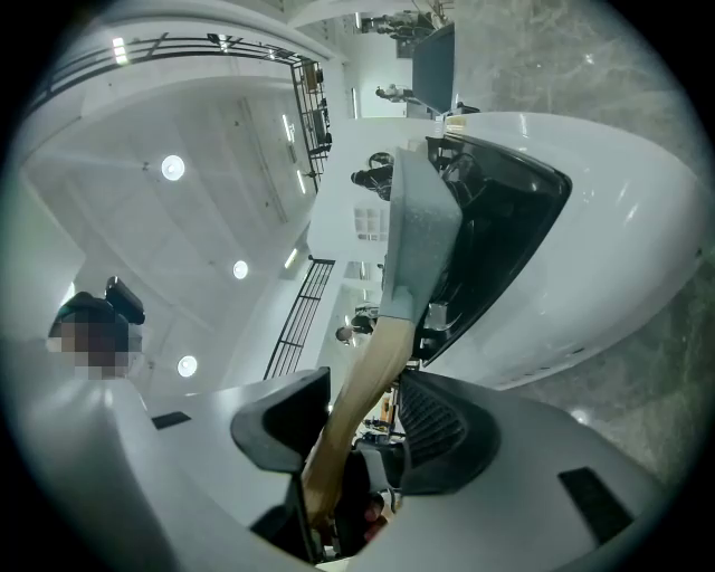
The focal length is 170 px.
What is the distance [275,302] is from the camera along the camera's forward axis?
179.37 inches

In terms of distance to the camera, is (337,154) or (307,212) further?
(307,212)

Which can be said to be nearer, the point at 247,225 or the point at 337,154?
the point at 337,154

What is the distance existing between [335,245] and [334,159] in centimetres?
218.8

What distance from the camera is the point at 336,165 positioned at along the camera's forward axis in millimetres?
2849

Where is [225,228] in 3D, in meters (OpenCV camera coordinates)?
(-3.719, -1.612, 3.774)

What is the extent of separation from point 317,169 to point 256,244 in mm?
3049

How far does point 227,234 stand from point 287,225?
9.534 feet

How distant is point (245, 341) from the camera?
12.519 feet

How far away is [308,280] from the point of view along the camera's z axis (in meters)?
4.880

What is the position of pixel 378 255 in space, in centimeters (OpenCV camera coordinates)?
(46.7, -84.9, 443.9)

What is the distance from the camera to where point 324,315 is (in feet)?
13.427

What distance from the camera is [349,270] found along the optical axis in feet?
16.743

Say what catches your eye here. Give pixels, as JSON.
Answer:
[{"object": "handle", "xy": [375, 359]}]

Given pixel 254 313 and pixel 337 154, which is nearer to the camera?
pixel 337 154

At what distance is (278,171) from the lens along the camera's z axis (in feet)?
16.811

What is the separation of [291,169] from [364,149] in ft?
15.800

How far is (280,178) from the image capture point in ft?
17.454
